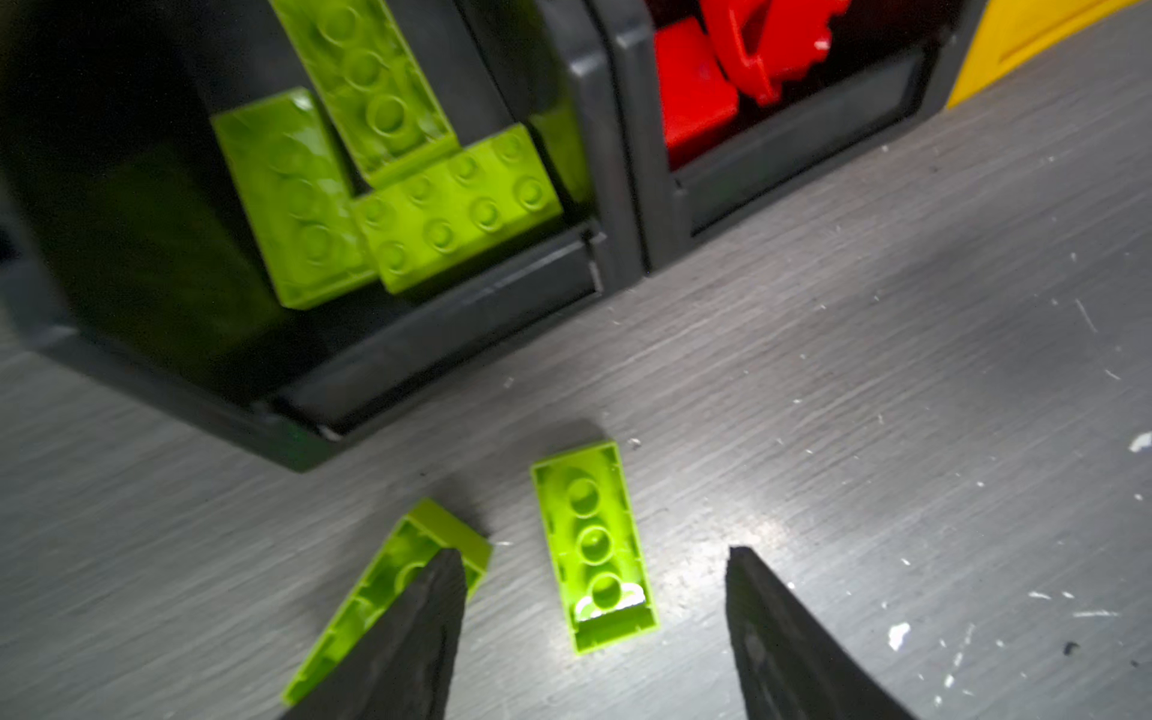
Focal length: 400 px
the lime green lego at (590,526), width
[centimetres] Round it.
3
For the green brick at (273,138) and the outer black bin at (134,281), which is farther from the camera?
green brick
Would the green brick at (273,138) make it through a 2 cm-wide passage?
No
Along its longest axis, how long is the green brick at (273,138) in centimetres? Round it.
7
